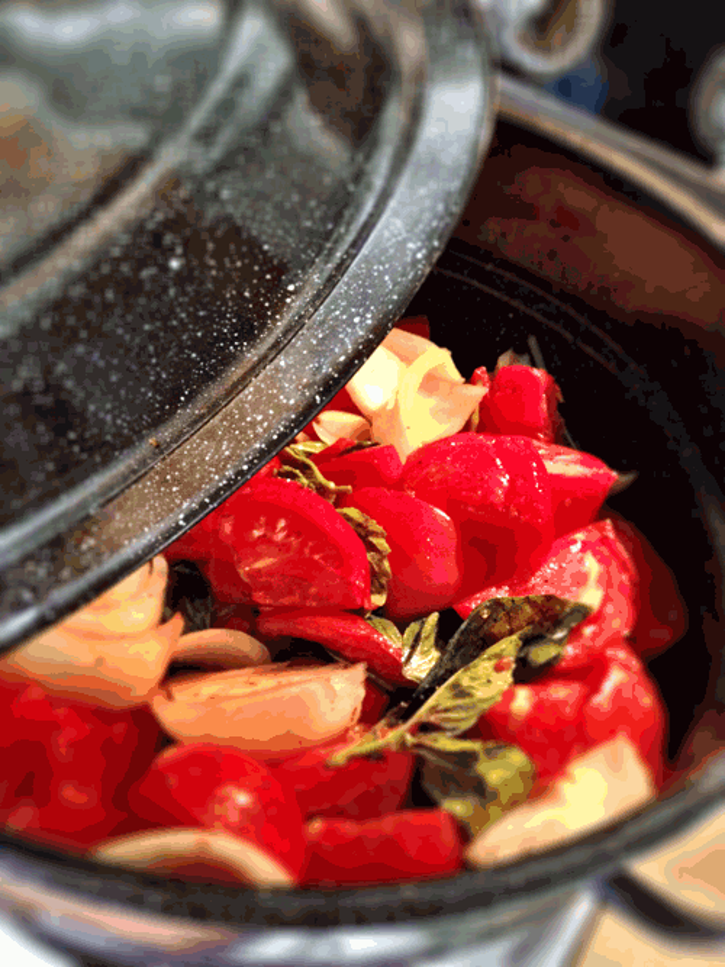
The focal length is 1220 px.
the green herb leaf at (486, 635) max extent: 70 millimetres.
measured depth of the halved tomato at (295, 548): 433 millimetres.
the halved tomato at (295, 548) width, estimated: 59 millimetres.
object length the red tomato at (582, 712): 57 millimetres.
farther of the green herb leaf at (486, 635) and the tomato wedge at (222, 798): The green herb leaf.
